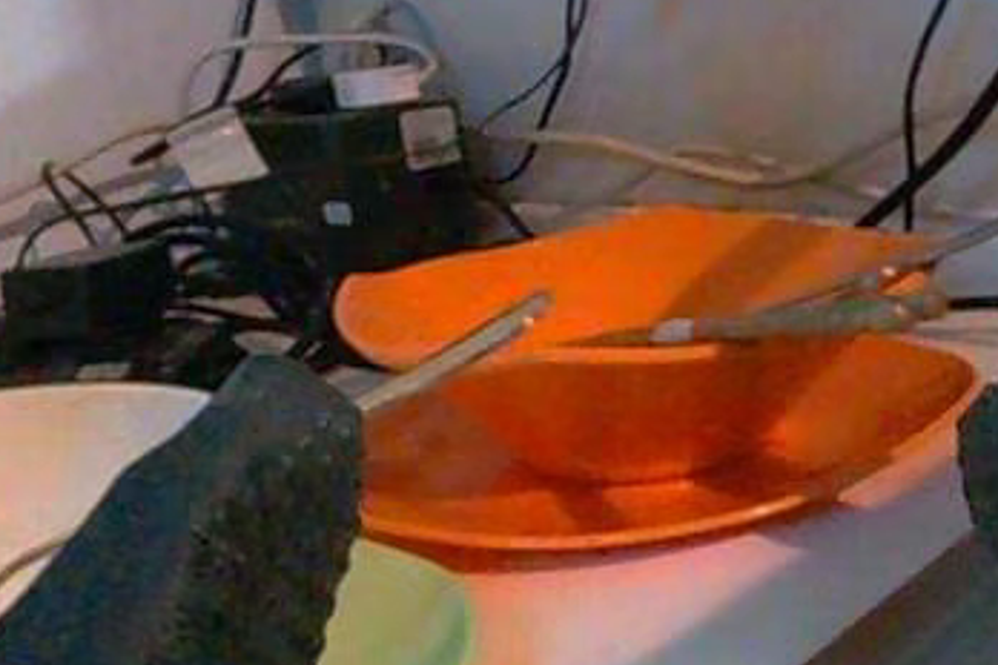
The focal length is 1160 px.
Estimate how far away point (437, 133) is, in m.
0.648
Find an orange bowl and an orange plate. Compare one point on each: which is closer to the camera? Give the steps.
Orange bowl: at (618, 417), depth ≈ 31.2 cm
Orange plate: at (643, 268), depth ≈ 44.8 cm
Depths: 31.2 < 44.8
Closer to the camera: orange bowl
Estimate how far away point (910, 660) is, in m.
0.255
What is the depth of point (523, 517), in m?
0.335
